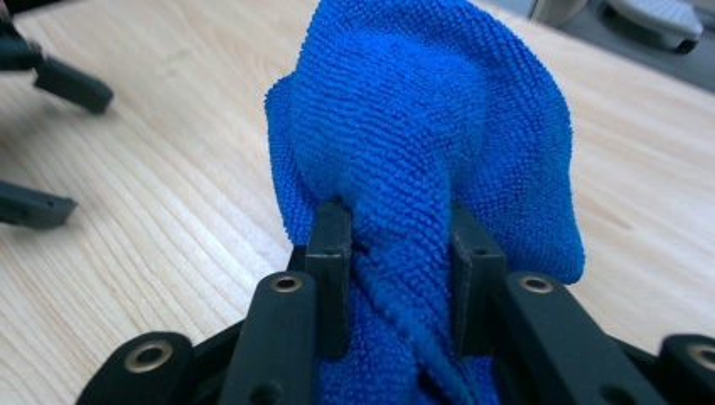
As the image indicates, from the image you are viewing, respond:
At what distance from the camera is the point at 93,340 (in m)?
0.167

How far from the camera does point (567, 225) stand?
117 mm

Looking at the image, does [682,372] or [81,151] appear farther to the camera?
[81,151]

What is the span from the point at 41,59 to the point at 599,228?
356mm

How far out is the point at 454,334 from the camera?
0.266 ft

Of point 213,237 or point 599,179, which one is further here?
point 599,179

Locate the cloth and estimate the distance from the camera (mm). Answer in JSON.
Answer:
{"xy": [422, 110], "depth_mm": 92}

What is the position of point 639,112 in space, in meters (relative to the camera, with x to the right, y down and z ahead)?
(0.221, -0.071, 0.282)

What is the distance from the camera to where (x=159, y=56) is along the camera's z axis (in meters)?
0.301

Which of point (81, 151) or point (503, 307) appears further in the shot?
point (81, 151)

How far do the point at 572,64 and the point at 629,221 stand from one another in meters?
0.168

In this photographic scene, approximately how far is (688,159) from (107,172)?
15.27 inches

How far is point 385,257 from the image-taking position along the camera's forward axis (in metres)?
0.087

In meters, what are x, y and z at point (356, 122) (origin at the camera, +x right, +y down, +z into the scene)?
(0.000, -0.021, 0.094)

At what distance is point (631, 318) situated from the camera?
18.3 centimetres

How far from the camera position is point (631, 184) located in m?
0.237

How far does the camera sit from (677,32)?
138.9 cm

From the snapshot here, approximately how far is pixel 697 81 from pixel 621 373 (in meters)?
1.809
